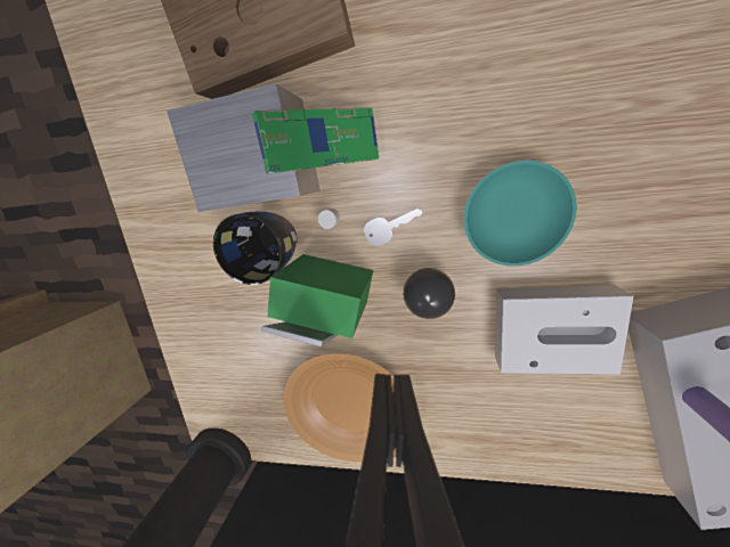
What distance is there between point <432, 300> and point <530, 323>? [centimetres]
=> 9.7 centimeters
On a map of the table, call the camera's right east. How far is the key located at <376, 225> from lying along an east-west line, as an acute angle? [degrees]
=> 27 deg
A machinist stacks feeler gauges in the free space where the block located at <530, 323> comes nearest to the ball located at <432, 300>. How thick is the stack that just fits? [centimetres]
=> 4.3 centimeters
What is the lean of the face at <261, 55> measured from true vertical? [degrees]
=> 90 deg
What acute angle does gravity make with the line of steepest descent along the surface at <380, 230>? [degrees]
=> 90 deg
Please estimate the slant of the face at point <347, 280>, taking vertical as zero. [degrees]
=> 0 deg
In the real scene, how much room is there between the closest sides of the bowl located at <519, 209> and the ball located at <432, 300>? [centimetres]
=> 3.4 centimeters
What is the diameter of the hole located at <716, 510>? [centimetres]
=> 1.6 centimeters
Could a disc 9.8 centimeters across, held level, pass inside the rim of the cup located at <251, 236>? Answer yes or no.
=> no
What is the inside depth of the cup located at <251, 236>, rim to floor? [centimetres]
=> 6.3 centimeters
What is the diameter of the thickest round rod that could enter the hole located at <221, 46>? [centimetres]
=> 1.4 centimeters
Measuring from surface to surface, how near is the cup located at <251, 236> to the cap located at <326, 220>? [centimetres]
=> 2.7 centimeters
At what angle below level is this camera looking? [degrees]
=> 69 deg
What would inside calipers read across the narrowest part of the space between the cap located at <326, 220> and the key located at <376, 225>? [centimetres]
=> 2.7 centimeters
